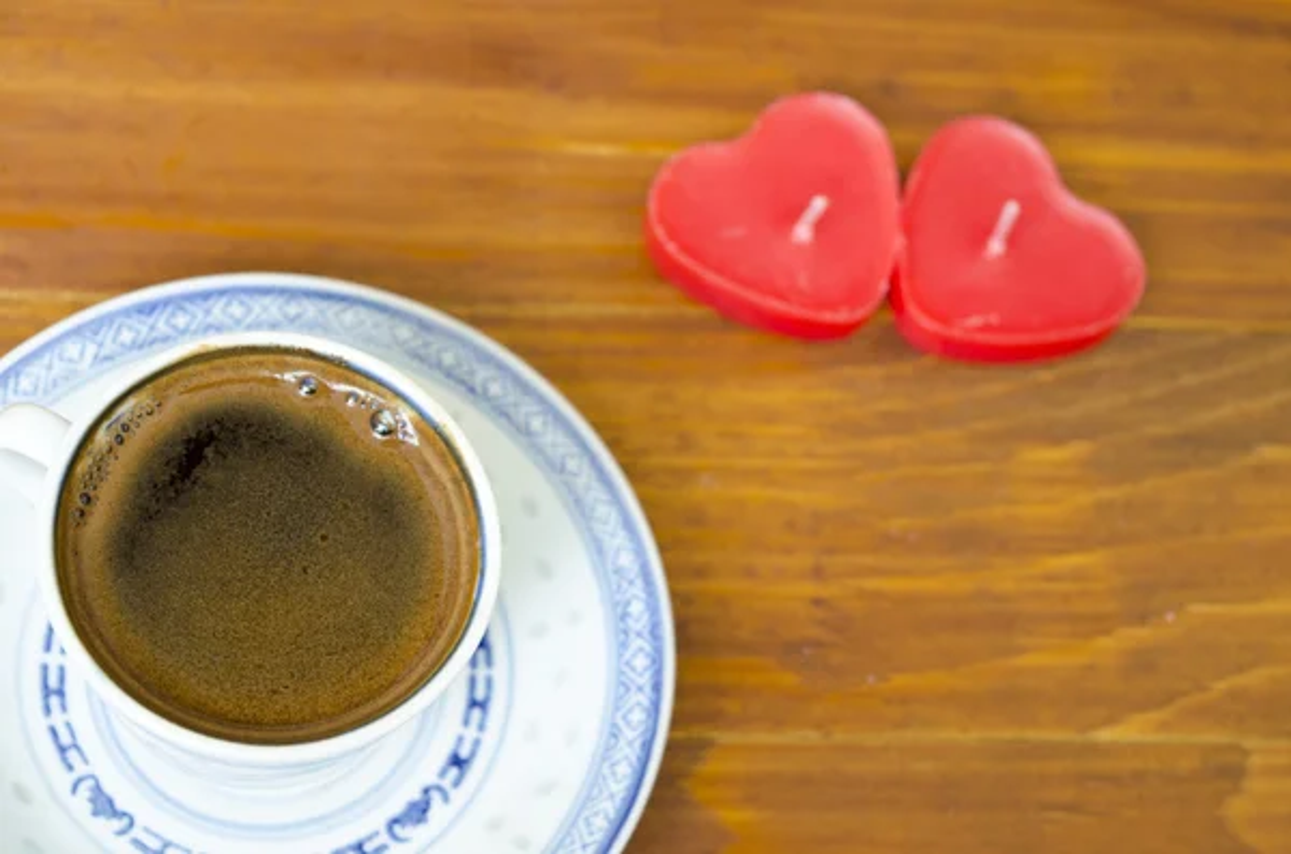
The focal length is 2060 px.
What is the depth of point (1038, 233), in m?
0.330
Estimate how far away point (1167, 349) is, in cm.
33.3
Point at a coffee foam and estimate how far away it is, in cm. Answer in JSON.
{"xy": [263, 556], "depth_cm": 27.8}
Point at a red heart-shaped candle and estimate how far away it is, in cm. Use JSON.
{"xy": [784, 218], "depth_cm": 32.5}
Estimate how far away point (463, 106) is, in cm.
32.7
